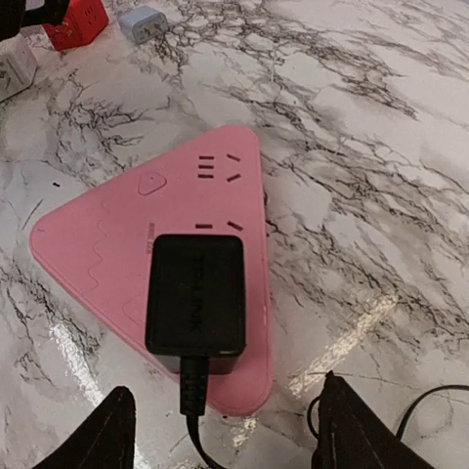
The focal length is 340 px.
**Adding atmospheric haze in post, where far objects fade toward gray, which of the pink triangular power strip or the adapter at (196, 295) would keep more of its original color?**
The adapter

**In a depth map where nearer surfaces are rendered brighter, which of the adapter or the pink triangular power strip would appear darker?**
The pink triangular power strip

